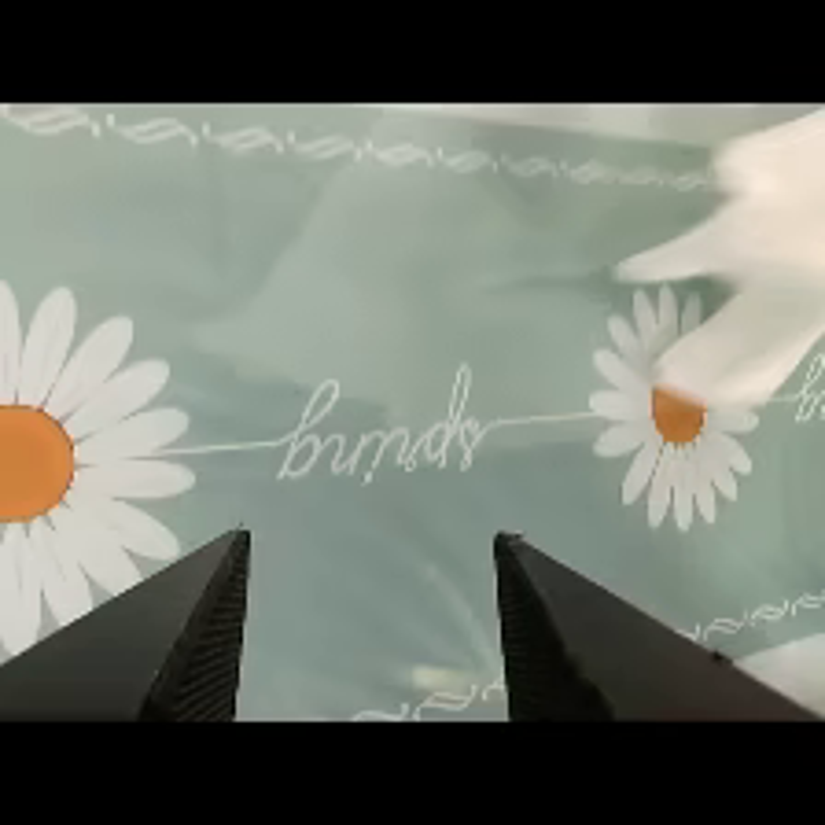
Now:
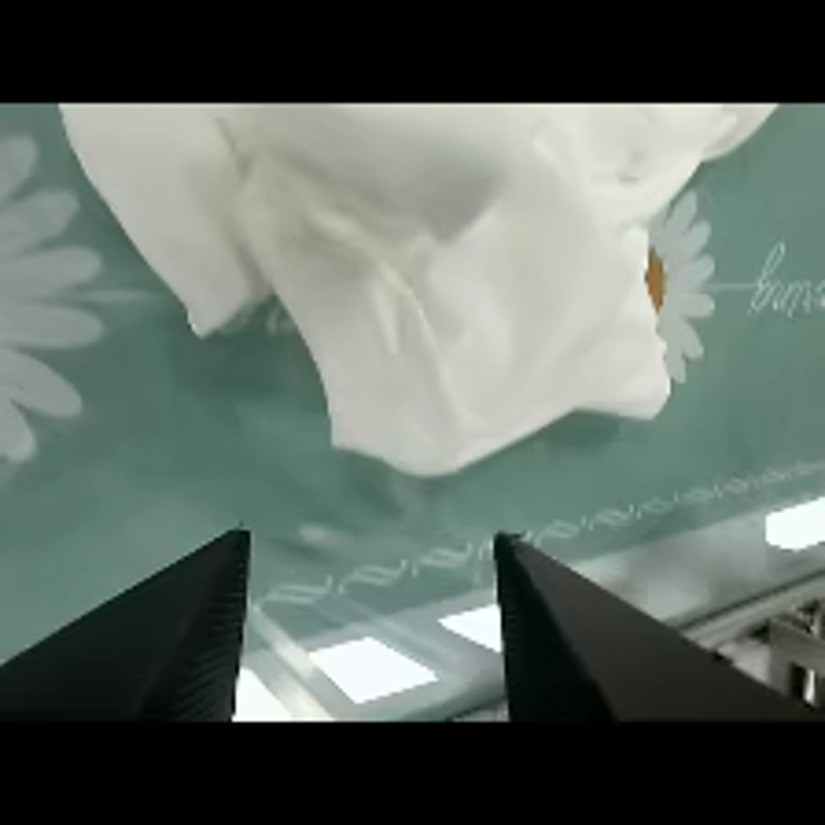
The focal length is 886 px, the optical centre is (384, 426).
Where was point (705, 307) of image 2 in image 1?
[748, 423]
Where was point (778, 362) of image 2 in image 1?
out of view
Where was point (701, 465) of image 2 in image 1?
[764, 574]
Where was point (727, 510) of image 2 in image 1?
[798, 617]
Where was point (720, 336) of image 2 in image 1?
[768, 449]
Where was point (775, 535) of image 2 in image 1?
out of view
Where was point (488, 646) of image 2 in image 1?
hidden
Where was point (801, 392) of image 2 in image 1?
out of view
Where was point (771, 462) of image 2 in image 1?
out of view
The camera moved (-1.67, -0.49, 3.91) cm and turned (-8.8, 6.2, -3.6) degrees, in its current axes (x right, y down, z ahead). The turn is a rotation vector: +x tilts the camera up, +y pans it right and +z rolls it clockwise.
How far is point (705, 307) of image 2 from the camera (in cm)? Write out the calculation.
Match in image 1: (748, 423)
Lens distortion: small
With the camera's turn undone = (748, 423) rotated by (8.8, -6.2, 3.6) degrees = (647, 308)
Disparity in x = 647 - 705 = -58 px
Pixels from centre = 647 - 384 = 263 px
Depth = (focal length * move right - pixels from centre * move ahead) / disparity = (886 * (-1.67) - 263 * 3.91) / (-58) = (-1479.62 - 1028.33) / (-58) = -2507.95 / (-58) = 43.2 cm
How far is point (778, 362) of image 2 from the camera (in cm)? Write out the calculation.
Match in image 1: out of view, so can't triangulate
Depth by eye ≈ 48.3 cm
